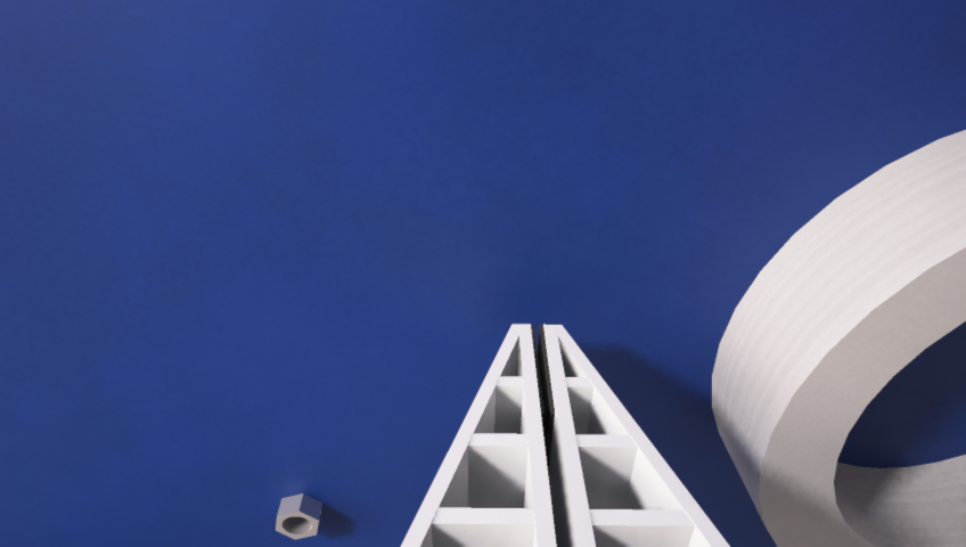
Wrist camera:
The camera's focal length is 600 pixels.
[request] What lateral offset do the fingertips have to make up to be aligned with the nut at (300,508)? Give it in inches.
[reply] left: 2.0 inches
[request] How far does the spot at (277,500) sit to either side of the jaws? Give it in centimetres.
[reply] left: 5.9 centimetres
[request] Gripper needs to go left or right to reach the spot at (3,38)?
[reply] left
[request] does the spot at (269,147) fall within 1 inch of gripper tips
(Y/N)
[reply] N
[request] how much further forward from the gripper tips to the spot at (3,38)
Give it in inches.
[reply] 0.2 inches
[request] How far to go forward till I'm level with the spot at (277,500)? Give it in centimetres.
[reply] 0.7 centimetres
